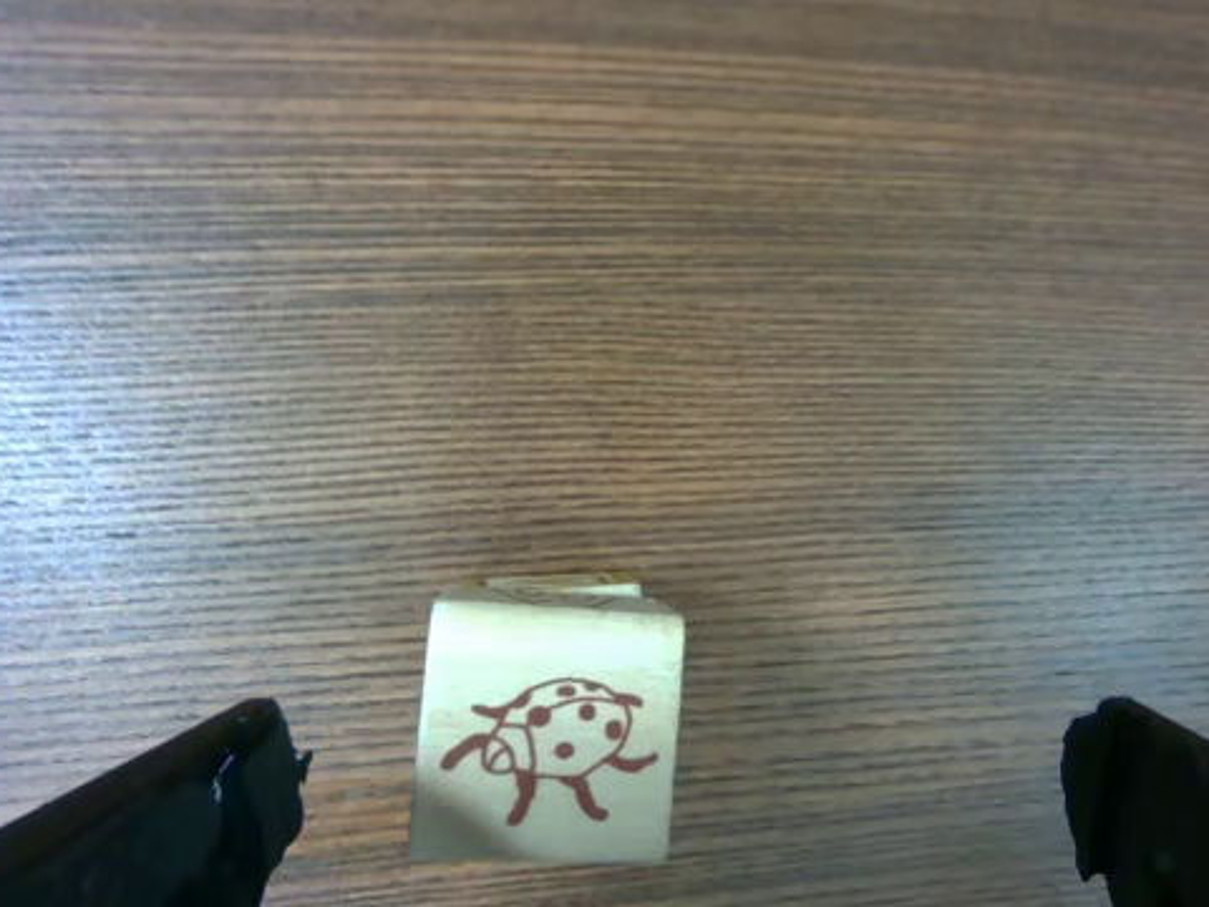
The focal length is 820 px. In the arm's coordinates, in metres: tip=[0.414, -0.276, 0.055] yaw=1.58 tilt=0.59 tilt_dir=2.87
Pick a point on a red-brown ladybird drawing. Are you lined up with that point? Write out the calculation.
Red-brown ladybird drawing: pixel (555, 759)
Spot straight below the gripper: (681, 738)
Error right in the image ≈ -0.015 m
Error up in the image ≈ -0.002 m
Image right, in the arm's axes = (cos(yaw), sin(yaw)) = (cos(1.58), sin(1.58)) = (-0.009, 1.000)
Image up, in the arm's axes = (-sin(yaw), cos(yaw)) = (-1.000, -0.009)
Move = error right * image right + error up * image up = -0.015 * (-0.009, 1.000) + (-0.002) * (-1.000, -0.009) = (0.002, -0.015) m
Target = tip + move = (0.414, -0.276) + (0.002, -0.015) = (0.416, -0.291) m
Length of the move = sqrt(0.002^2 + (-0.015)^2) = 0.015 m
Lined up (within 0.02 m)? 0.015 < 0.02, so yes
